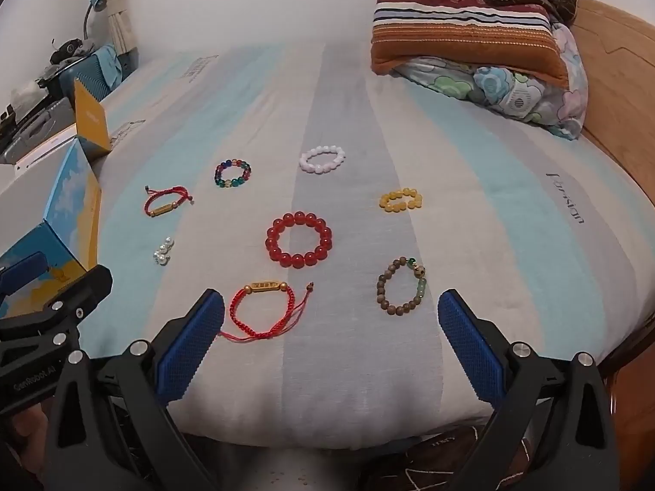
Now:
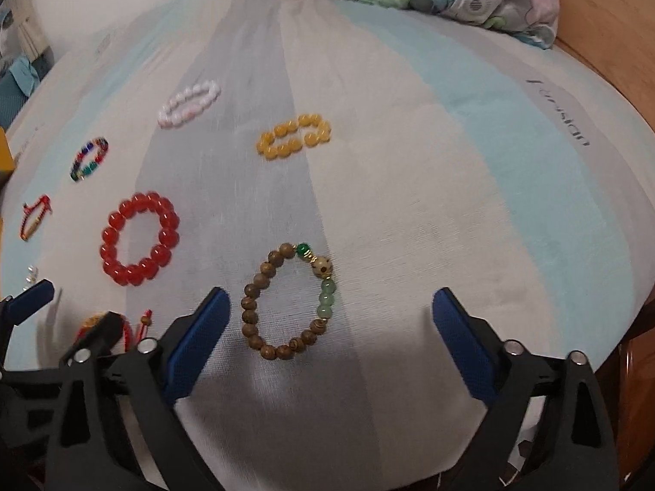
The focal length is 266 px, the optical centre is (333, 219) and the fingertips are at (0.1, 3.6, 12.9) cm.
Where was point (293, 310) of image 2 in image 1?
[403, 291]
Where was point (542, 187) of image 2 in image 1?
[539, 247]
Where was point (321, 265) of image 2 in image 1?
[420, 269]
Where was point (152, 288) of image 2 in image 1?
[311, 271]
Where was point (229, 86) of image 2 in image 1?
[350, 152]
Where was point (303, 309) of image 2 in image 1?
[409, 291]
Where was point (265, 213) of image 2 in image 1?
[387, 240]
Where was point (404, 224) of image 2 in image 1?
[459, 257]
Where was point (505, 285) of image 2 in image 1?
[510, 298]
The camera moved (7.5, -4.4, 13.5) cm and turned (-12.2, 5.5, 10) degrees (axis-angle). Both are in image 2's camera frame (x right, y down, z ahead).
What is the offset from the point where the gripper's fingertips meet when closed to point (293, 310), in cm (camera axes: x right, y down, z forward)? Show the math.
Match in image 1: (403, 291)
Lens distortion: too large to triangulate
Estimated depth ~ 13.9 cm
Right of the camera ~ -2.2 cm
Down from the camera ~ 5.0 cm
Offset = (right, down, depth) - fingertips = (-2.2, 5.0, 13.9) - (0.1, 3.6, 12.9) = (-2.3, 1.4, 1.0) cm
If I closed now, would that point be between the fingertips? maybe
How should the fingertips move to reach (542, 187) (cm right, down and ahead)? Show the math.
Match in image 1: (539, 247)
Lens distortion: too large to triangulate
Estimated depth ~ 18.0 cm
Right of the camera ~ 18.4 cm
Down from the camera ~ -2.8 cm
Offset = (right, down, depth) - fingertips = (18.4, -2.8, 18.0) - (0.1, 3.6, 12.9) = (18.3, -6.4, 5.1) cm
If I closed now, would that point be between the fingertips? no
